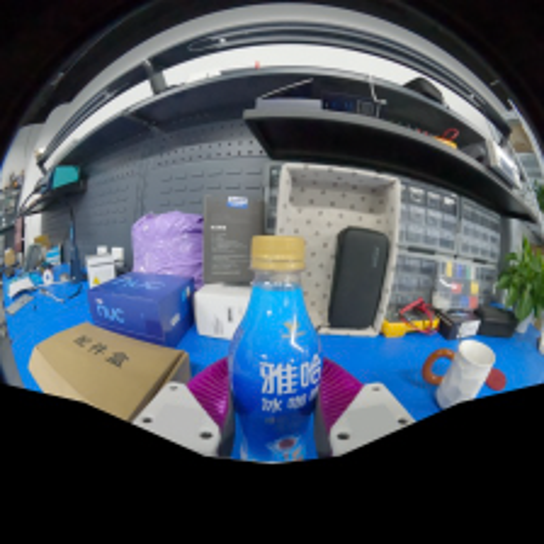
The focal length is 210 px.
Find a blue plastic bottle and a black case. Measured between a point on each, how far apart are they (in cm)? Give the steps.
Blue plastic bottle: pixel (275, 360), depth ≈ 9.2 cm
Black case: pixel (358, 275), depth ≈ 40.8 cm
Offset across the image ≈ 17.4 cm
Depth offset = 40.8 - 9.2 = 31.6 cm
Total distance = √(offset across the image² + depth offset²) = √(17.4² + 31.6²) = 36.1 cm
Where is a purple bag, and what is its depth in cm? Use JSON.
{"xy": [168, 244], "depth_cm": 46.4}
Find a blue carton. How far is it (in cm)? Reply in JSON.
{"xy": [142, 304], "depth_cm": 30.1}
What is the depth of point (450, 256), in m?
0.44
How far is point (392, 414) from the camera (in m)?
0.06
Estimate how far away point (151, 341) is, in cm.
31.4
